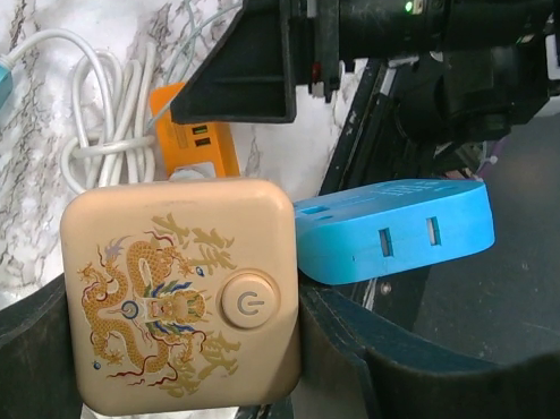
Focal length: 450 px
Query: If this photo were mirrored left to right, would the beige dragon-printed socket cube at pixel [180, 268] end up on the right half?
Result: yes
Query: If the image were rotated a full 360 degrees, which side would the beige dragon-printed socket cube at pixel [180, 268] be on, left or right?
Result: left
